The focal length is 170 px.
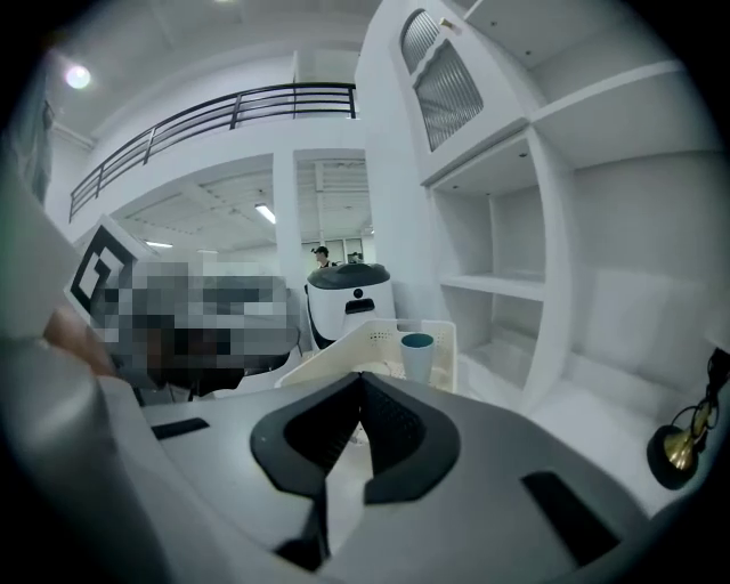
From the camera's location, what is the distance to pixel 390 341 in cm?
50.0

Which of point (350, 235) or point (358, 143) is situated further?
point (350, 235)

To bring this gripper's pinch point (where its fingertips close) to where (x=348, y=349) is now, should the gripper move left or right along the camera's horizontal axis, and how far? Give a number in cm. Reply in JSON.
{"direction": "left", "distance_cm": 3.5}

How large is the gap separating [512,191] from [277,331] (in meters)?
0.60

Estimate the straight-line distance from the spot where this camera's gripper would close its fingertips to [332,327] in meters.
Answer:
0.86

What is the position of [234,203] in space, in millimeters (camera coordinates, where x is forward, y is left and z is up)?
(2657, 2529, 1655)

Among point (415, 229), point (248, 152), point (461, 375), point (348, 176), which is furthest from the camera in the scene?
point (348, 176)

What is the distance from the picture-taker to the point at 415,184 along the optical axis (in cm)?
86.4

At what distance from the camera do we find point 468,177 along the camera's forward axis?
1.006ft

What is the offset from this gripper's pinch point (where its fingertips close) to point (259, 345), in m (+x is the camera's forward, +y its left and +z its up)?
(0.011, 0.075, 0.010)

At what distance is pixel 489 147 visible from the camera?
207mm

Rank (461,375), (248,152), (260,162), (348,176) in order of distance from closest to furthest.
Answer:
(461,375) < (248,152) < (260,162) < (348,176)

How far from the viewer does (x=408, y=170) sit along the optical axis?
901mm

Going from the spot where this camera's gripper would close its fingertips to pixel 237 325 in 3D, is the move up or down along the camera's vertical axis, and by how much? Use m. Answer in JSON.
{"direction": "up", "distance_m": 0.027}

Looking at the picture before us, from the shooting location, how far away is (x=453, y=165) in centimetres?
29.4

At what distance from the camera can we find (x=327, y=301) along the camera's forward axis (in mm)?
922

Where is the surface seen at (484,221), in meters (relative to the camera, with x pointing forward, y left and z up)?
(0.438, -0.354, 0.202)

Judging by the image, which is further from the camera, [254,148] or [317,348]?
[254,148]

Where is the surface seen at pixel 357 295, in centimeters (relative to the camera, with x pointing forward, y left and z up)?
(93.4, 4.4, -3.6)

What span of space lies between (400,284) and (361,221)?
3.55m

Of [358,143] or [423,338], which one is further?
[358,143]

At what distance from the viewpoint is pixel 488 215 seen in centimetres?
44.1

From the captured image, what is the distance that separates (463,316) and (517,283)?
21.9 cm

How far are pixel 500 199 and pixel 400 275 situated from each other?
87.7 cm

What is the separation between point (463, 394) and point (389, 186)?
4.423 ft

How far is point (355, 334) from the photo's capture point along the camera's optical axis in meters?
0.44

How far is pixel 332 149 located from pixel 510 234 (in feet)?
6.44
